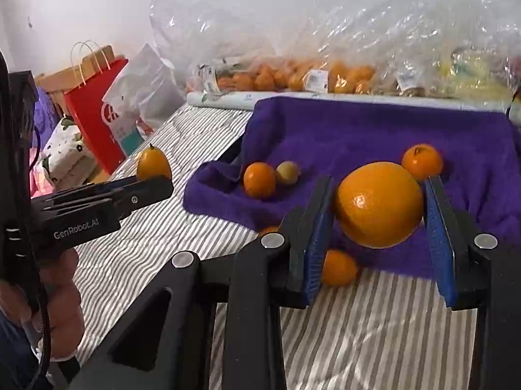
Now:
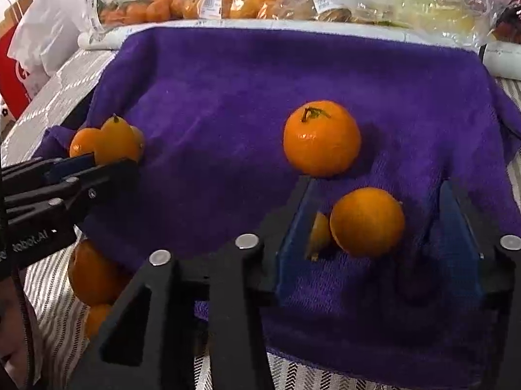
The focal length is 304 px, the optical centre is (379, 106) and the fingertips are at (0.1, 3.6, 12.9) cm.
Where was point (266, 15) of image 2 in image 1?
[362, 91]
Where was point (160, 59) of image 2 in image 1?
[287, 119]
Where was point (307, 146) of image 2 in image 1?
[417, 167]
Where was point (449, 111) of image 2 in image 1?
[489, 148]
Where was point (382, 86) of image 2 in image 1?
[449, 136]
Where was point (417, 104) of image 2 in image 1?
[470, 145]
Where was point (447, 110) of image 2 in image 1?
[488, 148]
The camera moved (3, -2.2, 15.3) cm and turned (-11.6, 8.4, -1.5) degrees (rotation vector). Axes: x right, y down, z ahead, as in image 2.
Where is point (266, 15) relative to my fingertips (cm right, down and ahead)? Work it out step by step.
Match in image 1: (362, 91)
Lens distortion: too large to triangulate
Depth by eye ≈ 29.9 cm
Right of the camera ≈ -12.1 cm
Down from the camera ≈ -9.7 cm
Offset = (right, down, depth) - fingertips = (-12.1, -9.7, 29.9) - (0.1, 3.6, 12.9) = (-12.2, -13.3, 17.0) cm
Between the fingers? no
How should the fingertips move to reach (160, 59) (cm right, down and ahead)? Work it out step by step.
Match in image 1: (287, 119)
Lens distortion: too large to triangulate
Depth by eye ≈ 24.9 cm
Right of the camera ≈ -22.4 cm
Down from the camera ≈ -4.9 cm
Offset = (right, down, depth) - fingertips = (-22.4, -4.9, 24.9) - (0.1, 3.6, 12.9) = (-22.5, -8.5, 12.0) cm
Between the fingers? no
